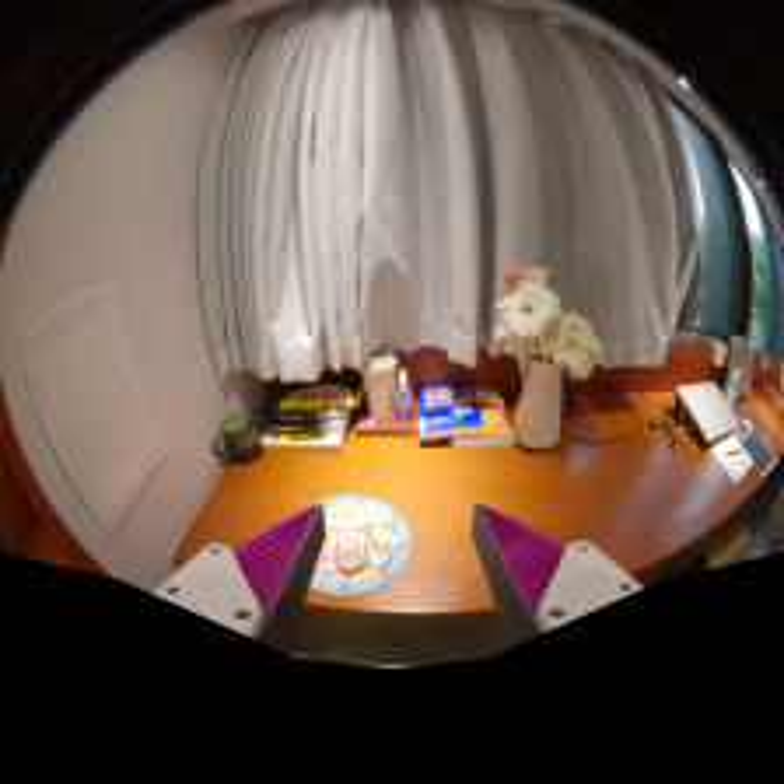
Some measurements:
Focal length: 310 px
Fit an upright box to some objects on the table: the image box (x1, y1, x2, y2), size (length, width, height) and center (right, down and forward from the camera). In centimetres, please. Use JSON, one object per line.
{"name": "round blue placemat", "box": [312, 494, 410, 595], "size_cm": [20.0, 15.9, 4.2], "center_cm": [-5.2, 24.1, 47.8]}

